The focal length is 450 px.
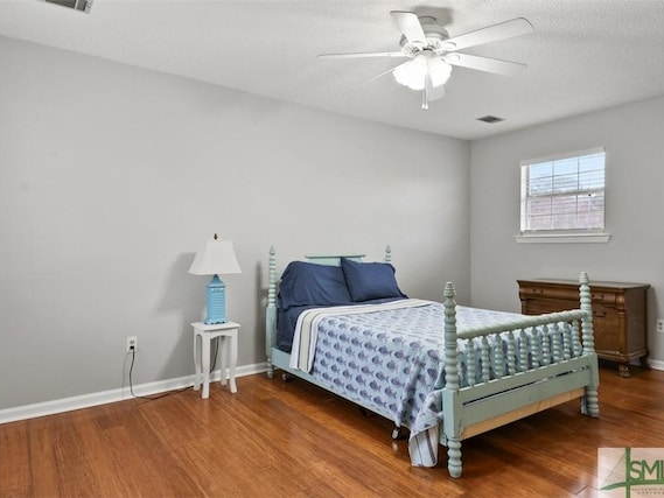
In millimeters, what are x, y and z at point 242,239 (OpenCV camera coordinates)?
(-770, -80, 3861)

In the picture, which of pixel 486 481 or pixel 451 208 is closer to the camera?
pixel 486 481

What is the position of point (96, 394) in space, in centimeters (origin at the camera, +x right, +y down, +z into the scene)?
(-165, 103, 319)

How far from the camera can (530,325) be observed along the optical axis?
99.4 inches

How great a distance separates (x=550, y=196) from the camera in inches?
188

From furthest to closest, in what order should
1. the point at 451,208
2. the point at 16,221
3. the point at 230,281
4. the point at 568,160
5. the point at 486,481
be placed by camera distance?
the point at 451,208 > the point at 568,160 > the point at 230,281 > the point at 16,221 > the point at 486,481

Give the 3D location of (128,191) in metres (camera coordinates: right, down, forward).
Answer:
(-1.49, -0.42, 3.34)

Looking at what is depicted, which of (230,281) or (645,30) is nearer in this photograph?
(645,30)

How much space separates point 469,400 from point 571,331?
1.03 meters

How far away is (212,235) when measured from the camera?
12.2 feet

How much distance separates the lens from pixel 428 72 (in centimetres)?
268

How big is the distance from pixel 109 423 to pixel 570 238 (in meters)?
4.38

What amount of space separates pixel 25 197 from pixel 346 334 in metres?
2.28

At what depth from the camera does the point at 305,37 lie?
2856mm

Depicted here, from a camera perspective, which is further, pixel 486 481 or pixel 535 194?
pixel 535 194

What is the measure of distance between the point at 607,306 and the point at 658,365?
74cm

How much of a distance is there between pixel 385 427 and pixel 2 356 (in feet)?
8.06

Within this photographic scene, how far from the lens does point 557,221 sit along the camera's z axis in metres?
4.72

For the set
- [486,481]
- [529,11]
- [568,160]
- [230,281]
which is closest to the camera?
[486,481]

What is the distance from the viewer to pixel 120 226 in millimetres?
3300

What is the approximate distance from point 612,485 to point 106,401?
3116 mm

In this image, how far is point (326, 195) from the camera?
14.3 ft

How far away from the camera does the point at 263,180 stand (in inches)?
157
